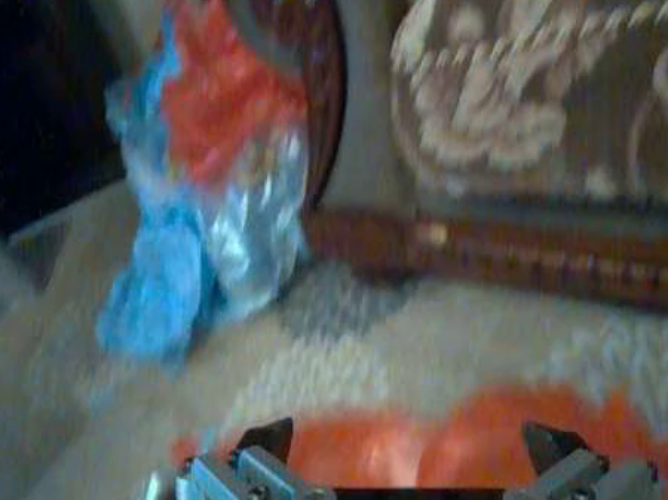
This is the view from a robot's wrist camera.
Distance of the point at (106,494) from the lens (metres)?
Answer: 0.891 metres
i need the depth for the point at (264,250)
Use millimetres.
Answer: 1029 millimetres
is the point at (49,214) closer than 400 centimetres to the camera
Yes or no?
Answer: yes
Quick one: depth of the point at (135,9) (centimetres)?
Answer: 203.8 centimetres
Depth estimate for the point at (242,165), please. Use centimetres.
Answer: 103.6 centimetres
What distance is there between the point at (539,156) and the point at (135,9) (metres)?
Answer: 1.914 metres
